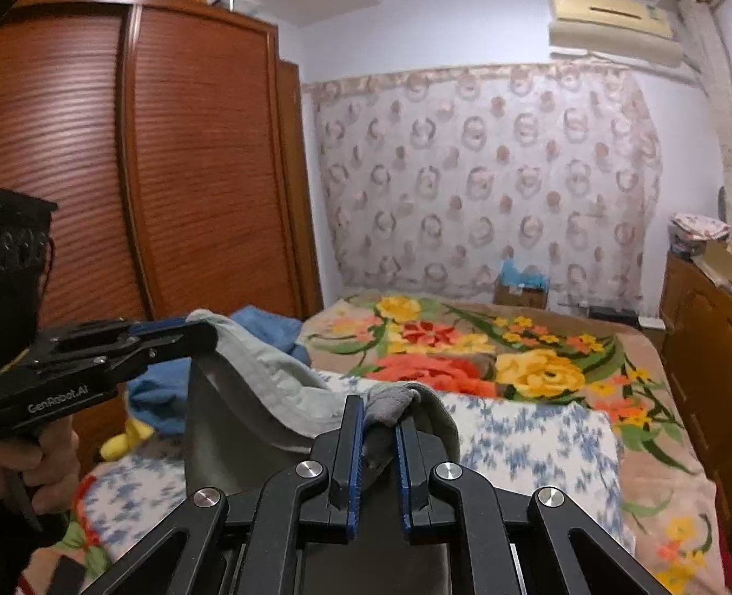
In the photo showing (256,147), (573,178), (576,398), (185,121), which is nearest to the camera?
(576,398)

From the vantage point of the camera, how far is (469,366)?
40.93 inches

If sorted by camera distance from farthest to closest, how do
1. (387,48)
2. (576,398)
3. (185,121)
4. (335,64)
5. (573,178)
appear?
(335,64), (387,48), (573,178), (185,121), (576,398)

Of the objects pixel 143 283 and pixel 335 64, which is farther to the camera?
pixel 335 64

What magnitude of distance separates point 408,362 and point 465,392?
0.249 meters

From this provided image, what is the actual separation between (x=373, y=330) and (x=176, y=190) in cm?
90.9

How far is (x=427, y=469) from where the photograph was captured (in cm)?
7.9

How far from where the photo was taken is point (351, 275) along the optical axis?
2519mm

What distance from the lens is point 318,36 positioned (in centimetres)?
194.8

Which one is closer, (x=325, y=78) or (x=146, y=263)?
(x=146, y=263)

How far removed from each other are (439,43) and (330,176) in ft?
4.045

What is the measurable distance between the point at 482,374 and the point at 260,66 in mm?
1482

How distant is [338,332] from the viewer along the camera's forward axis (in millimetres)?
1318

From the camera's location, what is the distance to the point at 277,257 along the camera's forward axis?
4.583 ft

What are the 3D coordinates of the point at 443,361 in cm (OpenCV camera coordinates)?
(26.2, 21.5, 108.6)

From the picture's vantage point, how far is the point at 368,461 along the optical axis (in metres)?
0.108

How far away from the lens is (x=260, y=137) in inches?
47.82

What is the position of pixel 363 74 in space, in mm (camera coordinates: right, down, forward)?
(-26, -1533, 1926)

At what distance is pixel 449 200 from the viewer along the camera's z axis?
2012 mm

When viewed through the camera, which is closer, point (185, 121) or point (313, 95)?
point (185, 121)

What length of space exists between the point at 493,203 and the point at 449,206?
0.282 metres

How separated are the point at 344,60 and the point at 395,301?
1.782 metres

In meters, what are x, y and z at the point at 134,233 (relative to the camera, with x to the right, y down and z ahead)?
(-0.673, -0.196, 0.791)
